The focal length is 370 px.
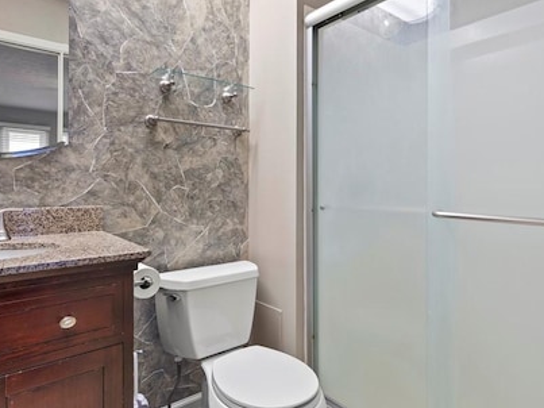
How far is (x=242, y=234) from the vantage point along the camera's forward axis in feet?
6.48

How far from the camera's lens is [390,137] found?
150 cm

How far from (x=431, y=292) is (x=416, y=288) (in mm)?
63

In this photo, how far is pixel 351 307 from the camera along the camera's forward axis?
1.66 m

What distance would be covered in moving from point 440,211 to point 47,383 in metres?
1.30

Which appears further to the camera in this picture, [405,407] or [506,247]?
[405,407]

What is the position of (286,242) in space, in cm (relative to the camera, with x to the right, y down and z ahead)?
(7, 18, 179)

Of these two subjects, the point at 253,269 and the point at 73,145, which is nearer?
the point at 73,145

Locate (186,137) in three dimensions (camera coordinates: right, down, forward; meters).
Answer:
(-0.41, -0.32, 1.75)

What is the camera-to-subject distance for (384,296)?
1537 millimetres

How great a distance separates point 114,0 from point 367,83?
3.67ft

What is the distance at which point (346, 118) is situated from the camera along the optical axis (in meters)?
1.66

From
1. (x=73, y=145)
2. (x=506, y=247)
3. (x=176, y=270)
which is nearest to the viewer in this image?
(x=506, y=247)

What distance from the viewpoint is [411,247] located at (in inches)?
56.8

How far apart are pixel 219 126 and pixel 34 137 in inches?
30.8

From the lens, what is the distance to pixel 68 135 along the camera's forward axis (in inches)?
55.7

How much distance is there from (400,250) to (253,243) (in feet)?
2.58

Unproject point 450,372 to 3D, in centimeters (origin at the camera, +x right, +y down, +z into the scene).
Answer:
(62, 59, 134)

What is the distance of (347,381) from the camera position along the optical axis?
169cm

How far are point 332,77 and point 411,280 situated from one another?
0.95 meters

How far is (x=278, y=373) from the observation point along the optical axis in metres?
1.40

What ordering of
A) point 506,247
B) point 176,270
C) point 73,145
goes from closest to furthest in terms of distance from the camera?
point 506,247 < point 73,145 < point 176,270

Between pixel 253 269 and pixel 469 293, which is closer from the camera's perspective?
pixel 469 293
